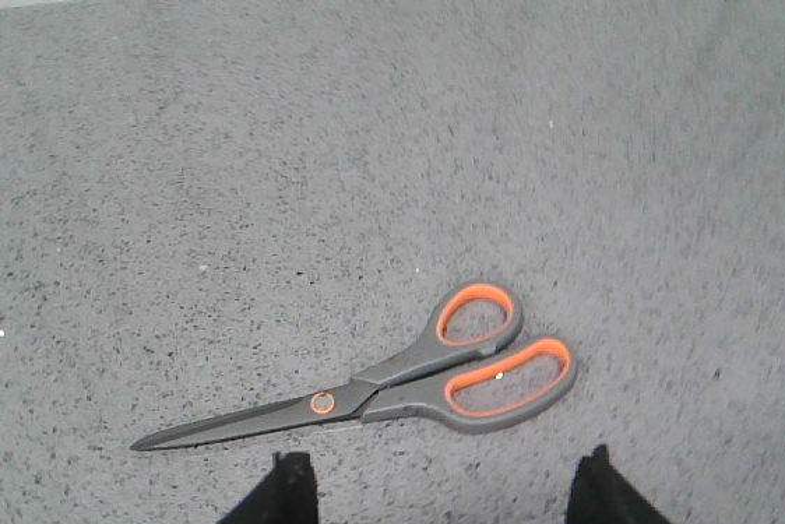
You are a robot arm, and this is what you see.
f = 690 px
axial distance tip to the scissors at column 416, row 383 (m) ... 0.19
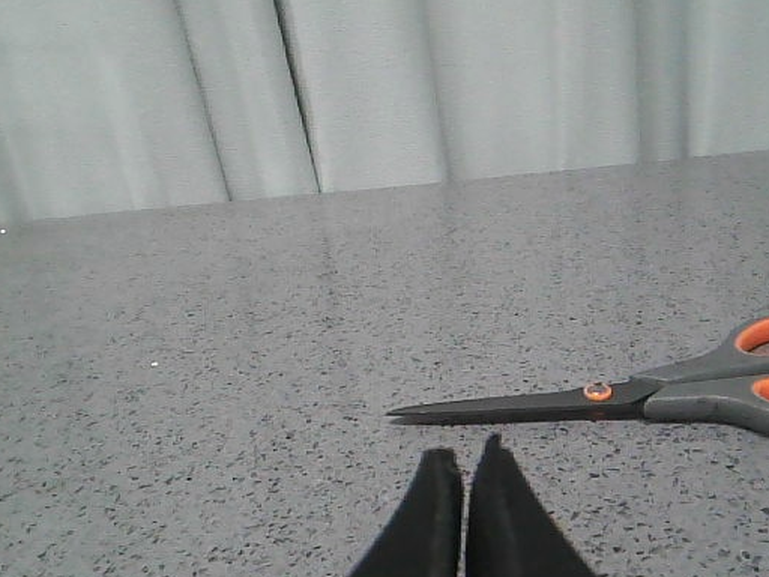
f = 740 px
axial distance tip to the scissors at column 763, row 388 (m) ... 0.15
